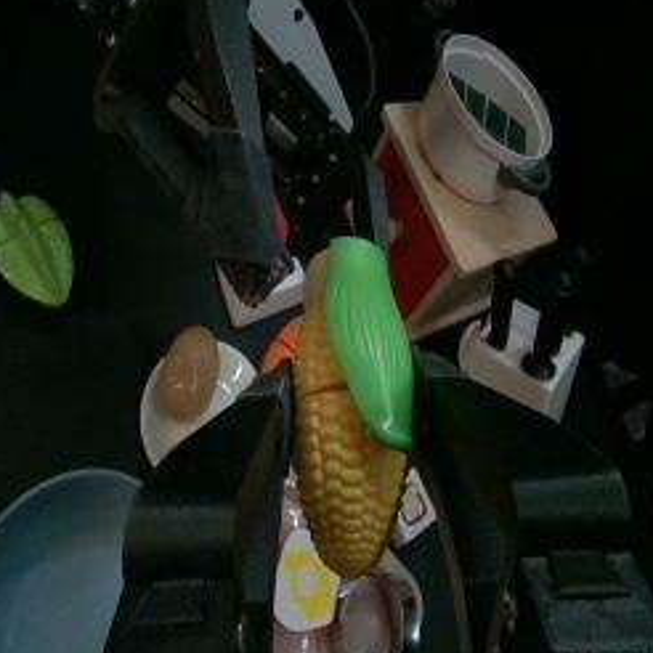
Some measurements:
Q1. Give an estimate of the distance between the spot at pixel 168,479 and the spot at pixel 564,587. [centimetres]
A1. Approx. 7.2 centimetres.

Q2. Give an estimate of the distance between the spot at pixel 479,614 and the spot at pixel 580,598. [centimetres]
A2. Approx. 3.7 centimetres.

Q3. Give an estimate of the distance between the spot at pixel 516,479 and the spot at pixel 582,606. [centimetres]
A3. Approx. 1.7 centimetres.

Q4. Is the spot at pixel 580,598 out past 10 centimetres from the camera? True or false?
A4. False.

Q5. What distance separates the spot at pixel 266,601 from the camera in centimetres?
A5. Approx. 10.2 centimetres.

